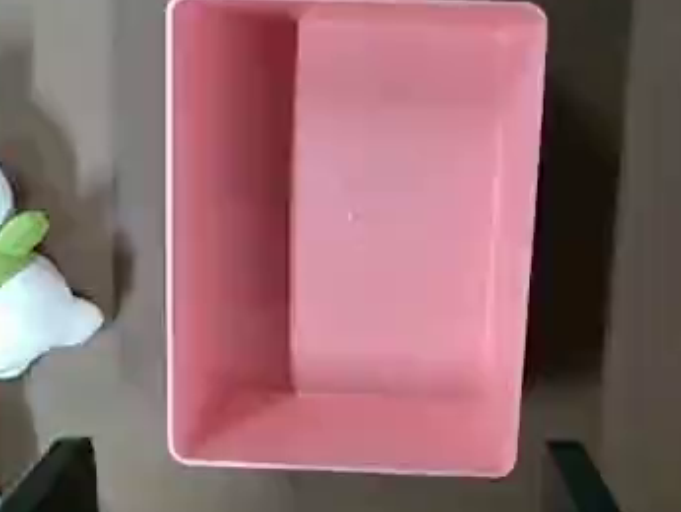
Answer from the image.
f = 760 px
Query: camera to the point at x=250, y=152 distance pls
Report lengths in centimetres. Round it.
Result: 57cm
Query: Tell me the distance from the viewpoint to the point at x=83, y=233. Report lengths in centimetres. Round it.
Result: 62cm
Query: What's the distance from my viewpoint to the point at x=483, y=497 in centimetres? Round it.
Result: 65cm
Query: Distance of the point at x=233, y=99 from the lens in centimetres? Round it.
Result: 55cm
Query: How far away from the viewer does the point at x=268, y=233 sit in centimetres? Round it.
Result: 59cm
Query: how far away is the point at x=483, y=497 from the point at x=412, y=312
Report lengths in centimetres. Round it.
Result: 17cm
